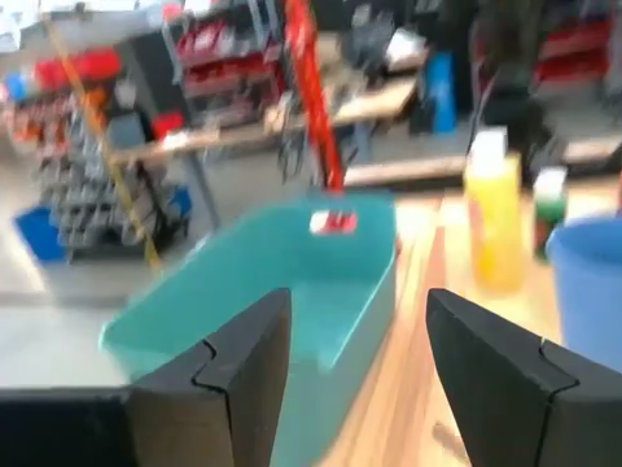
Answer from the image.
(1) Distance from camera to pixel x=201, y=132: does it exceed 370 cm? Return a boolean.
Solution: false
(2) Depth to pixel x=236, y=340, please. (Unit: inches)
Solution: approx. 3.0 in
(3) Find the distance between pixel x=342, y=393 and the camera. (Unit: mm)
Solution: approx. 333 mm
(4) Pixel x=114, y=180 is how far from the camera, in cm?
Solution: approx. 274.8 cm
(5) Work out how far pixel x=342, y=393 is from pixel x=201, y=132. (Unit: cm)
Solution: approx. 231.2 cm
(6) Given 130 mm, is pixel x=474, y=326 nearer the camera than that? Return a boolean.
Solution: true
